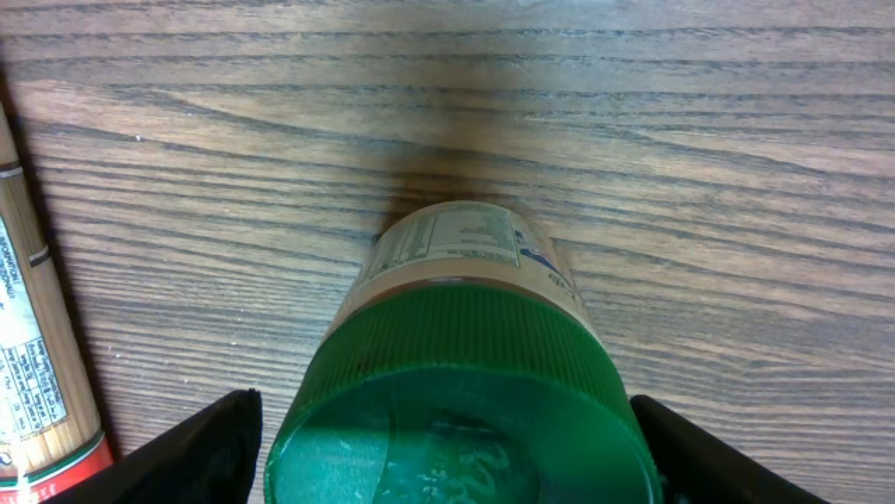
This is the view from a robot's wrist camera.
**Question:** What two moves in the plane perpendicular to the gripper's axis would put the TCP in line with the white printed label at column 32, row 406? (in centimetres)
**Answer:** 13.8 cm to the left, then 3.9 cm down

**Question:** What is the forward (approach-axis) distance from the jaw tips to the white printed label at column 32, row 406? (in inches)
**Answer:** 1.7 in

